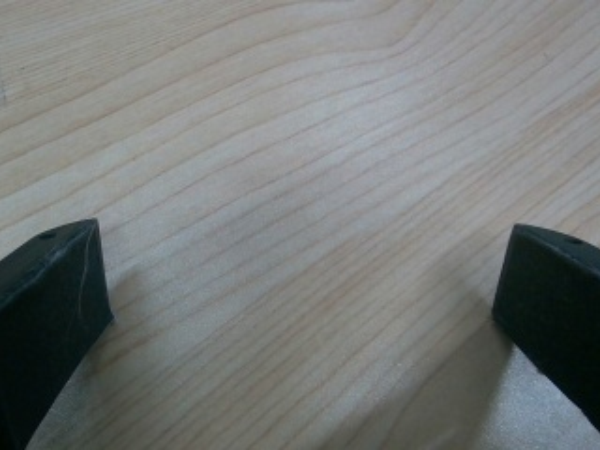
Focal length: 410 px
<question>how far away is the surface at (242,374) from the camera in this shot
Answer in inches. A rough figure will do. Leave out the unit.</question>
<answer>4</answer>
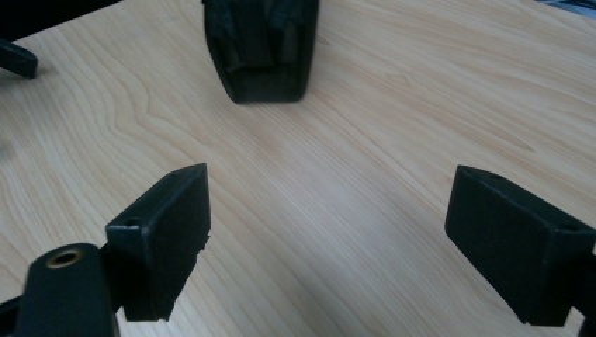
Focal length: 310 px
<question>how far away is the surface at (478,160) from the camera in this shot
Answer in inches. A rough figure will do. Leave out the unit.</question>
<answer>8</answer>
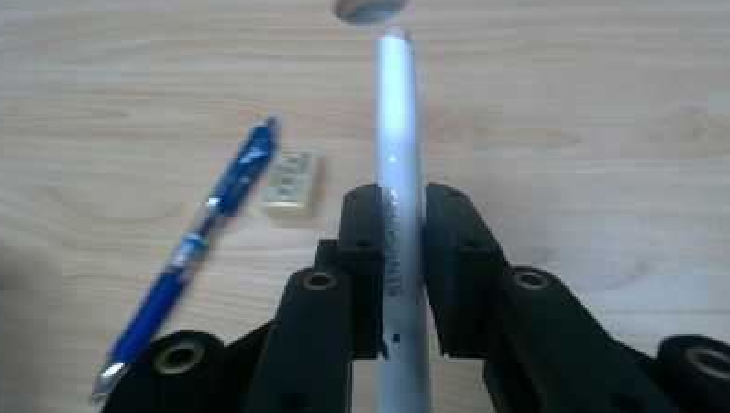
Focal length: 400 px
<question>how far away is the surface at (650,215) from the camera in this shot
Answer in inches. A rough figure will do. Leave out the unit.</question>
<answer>6</answer>
